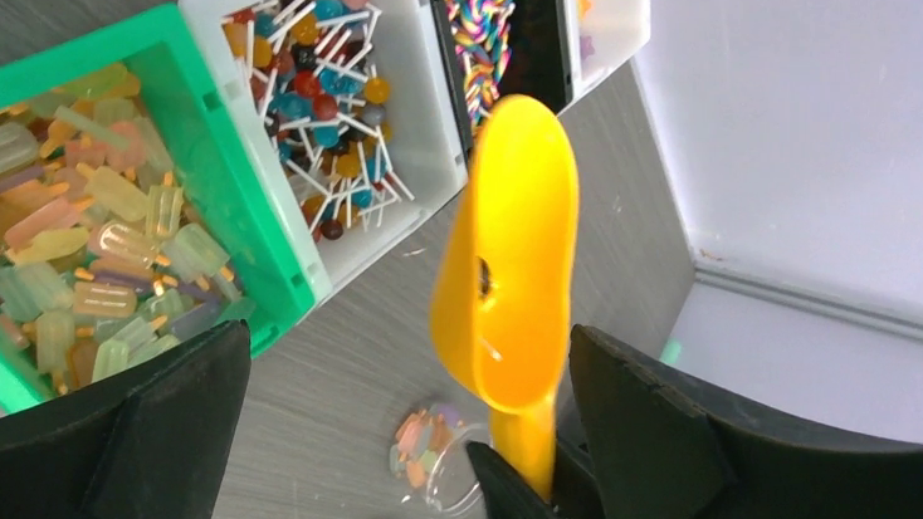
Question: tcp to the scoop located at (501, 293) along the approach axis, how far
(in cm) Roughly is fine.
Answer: 5 centimetres

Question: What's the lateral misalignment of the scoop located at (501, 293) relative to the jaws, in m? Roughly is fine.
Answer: 0.04 metres to the right

